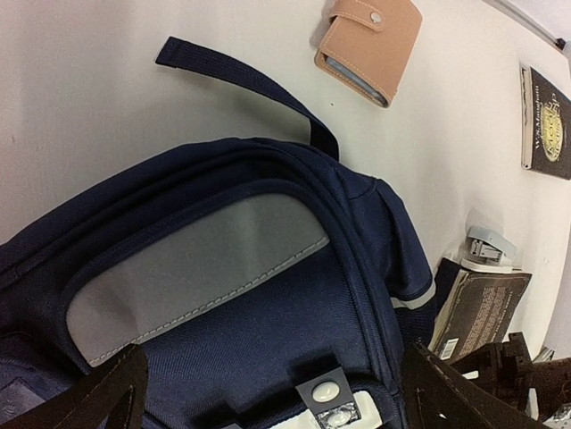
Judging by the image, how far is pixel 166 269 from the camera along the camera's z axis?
117 millimetres

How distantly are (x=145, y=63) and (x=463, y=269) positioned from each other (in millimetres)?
366

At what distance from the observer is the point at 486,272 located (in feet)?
0.989

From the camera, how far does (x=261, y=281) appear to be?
12.5 cm

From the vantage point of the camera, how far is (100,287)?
0.111 metres

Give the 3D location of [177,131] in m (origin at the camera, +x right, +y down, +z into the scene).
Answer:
(-0.069, -0.052, 0.194)

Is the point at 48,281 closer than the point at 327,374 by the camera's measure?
Yes

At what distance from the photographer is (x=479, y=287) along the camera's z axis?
1.015 feet

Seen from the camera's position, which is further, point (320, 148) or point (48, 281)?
point (320, 148)

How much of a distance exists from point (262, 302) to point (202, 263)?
0.099 ft

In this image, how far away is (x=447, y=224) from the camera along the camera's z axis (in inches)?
11.44

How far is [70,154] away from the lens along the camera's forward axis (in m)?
0.172

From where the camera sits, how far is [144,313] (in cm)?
11.5

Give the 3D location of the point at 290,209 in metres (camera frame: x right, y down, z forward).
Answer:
(0.005, 0.000, 0.129)

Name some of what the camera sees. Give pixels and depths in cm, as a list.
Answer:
- grey panel [196,268]: 12.0 cm

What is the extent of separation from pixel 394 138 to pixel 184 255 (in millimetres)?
211

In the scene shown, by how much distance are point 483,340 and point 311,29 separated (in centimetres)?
45.4

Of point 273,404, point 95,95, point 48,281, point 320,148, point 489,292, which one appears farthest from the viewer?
point 489,292
